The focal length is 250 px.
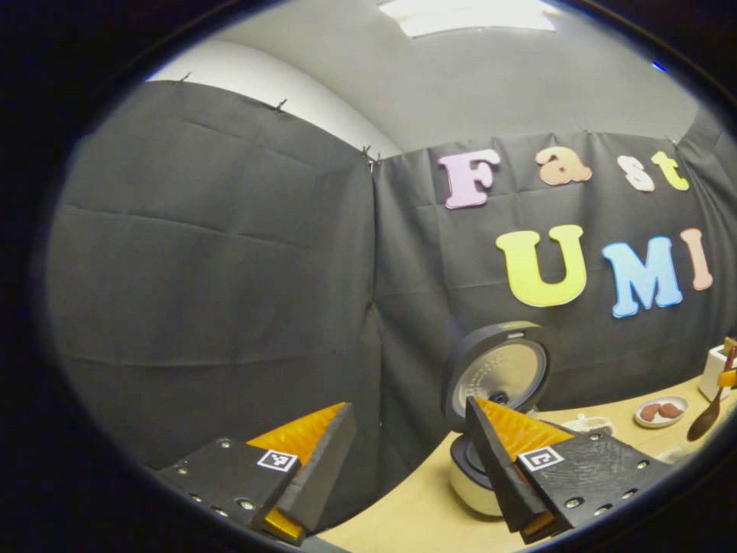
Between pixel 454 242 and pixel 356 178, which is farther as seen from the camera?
pixel 356 178

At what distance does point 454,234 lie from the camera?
924mm

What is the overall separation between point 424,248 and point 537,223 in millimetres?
476

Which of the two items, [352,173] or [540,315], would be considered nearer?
[540,315]

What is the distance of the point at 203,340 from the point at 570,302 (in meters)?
1.139

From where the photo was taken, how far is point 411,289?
96.7 cm

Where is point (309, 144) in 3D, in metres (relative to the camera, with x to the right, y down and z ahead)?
(-0.295, -0.678, 0.950)

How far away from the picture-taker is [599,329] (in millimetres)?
552

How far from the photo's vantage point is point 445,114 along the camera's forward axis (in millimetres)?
2072

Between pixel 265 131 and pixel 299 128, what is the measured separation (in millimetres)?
205

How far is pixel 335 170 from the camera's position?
105.3 centimetres

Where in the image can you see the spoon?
(703, 418)

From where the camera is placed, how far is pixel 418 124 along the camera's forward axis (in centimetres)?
232.7

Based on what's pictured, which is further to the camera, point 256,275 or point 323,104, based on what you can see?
point 323,104

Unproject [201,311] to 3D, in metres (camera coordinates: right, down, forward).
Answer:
(-0.445, 0.099, 0.530)

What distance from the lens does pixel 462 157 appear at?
3.244 ft

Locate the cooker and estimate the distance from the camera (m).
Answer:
[498,372], 0.367 m

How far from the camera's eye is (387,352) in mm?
955

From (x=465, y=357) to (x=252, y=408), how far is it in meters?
0.603
